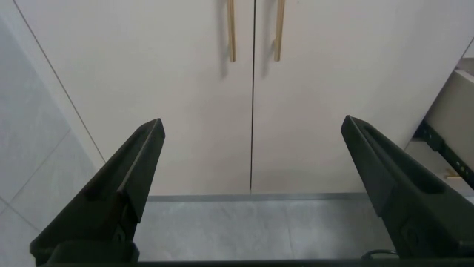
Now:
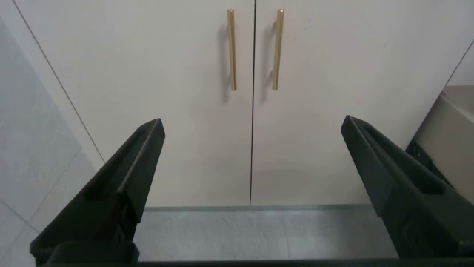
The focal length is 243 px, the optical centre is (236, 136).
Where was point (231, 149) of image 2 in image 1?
[230, 131]
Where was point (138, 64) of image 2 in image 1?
[130, 32]
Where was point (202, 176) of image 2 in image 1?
[200, 161]
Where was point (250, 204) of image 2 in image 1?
[250, 192]
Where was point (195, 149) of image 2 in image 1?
[192, 131]
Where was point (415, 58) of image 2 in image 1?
[430, 26]
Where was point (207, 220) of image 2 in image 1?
[206, 211]
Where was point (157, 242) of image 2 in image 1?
[153, 233]
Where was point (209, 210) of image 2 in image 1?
[208, 200]
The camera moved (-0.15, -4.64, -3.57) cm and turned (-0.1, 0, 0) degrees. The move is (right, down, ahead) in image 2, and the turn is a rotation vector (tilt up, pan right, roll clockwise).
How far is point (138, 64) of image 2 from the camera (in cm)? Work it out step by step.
In image 1: (130, 32)
Lens distortion: small
Without the rotation = (130, 32) rotated by (0.1, 0, 0) degrees = (130, 31)
Disparity in y = 31 − 64 = -33 px
Pixels from centre = 31 − 136 = -105 px
Depth = (focal length × move down − pixels from centre × move ahead) ÷ disparity = (243 × (-4.64) − (-105) × (-3.57)) ÷ (-33) = (-1127.52 − 374.85) ÷ (-33) = -1502.37 ÷ (-33) = 45.5 cm
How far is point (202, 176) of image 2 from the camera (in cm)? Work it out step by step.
In image 1: (200, 161)
Lens distortion: small
Without the rotation = (200, 161) rotated by (0.1, 0, 0) degrees = (200, 161)
Disparity in y = 161 − 176 = -15 px
Pixels from centre = 161 − 136 = 25 px
Depth = (focal length × move down − pixels from centre × move ahead) ÷ disparity = (243 × (-4.64) − 25 × (-3.57)) ÷ (-15) = (-1127.52 − (-89.25)) ÷ (-15) = -1038.27 ÷ (-15) = 69.2 cm
